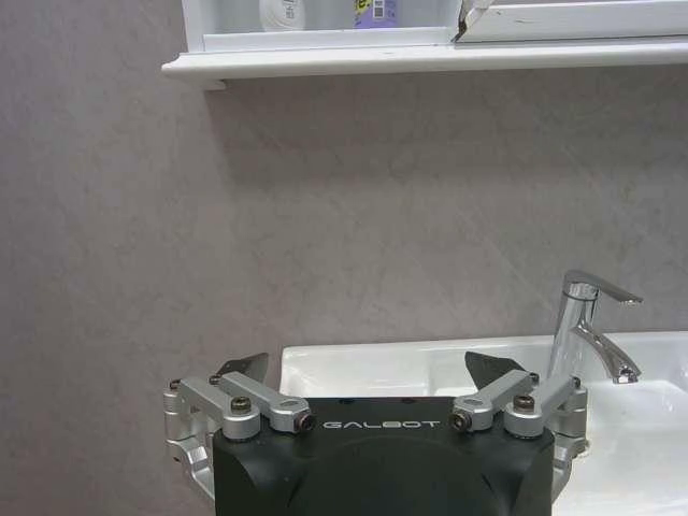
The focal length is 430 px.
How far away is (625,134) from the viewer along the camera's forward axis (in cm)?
56.1

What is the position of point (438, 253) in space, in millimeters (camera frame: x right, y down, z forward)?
(132, -15, 604)

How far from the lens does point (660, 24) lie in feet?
1.40

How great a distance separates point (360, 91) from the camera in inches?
21.23

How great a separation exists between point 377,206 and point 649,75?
0.39 metres

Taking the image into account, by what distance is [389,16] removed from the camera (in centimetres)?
43.8

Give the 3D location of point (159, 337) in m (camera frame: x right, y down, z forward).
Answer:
(-0.279, 0.110, 0.636)

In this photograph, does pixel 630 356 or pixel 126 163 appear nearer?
pixel 126 163

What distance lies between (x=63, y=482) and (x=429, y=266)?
71.2 centimetres

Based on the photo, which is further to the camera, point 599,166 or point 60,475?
point 60,475

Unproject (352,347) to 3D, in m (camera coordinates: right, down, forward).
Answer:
(0.010, 0.125, 0.634)

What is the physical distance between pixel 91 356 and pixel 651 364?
33.38 inches

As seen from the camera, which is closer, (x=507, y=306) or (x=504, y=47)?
(x=504, y=47)

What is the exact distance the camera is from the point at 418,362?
62.1cm

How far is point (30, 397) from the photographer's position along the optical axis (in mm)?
666

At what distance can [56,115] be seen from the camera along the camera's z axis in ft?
1.78

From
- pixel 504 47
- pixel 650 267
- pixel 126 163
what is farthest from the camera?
pixel 650 267

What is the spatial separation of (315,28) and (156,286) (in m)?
0.41

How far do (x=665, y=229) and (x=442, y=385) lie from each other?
391 millimetres

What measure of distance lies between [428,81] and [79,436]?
765 mm

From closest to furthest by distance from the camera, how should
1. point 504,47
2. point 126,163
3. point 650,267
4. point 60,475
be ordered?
point 504,47 → point 126,163 → point 650,267 → point 60,475

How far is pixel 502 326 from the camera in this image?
0.64m

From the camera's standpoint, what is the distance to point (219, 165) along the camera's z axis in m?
0.56
